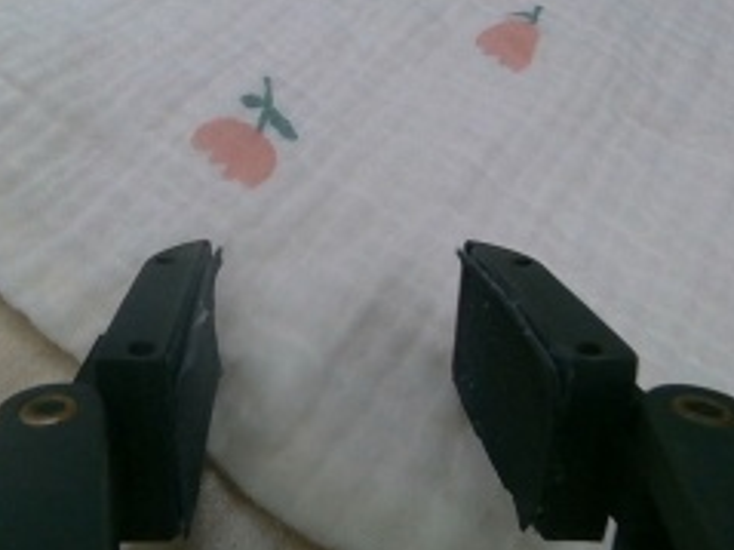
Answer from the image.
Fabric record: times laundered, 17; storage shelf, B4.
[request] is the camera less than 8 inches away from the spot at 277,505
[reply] Yes.
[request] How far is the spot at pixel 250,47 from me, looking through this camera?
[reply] Close to 6.1 inches.
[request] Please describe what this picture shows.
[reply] The picture shows the two open jaws of a gripper above a pale, crinkled fabric printed with pinkish-orange motifs that have green stems.
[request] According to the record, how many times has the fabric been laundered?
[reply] The fabric has been laundered 17 times.
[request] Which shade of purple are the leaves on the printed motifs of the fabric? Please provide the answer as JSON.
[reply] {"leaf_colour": "green", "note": "The leaves on the printed motifs are green, not purple."}
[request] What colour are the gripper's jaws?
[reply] The gripper's jaws are black.
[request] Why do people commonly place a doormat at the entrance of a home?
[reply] People commonly place a doormat at the entrance so that dirt and moisture can be wiped from shoes before entering.
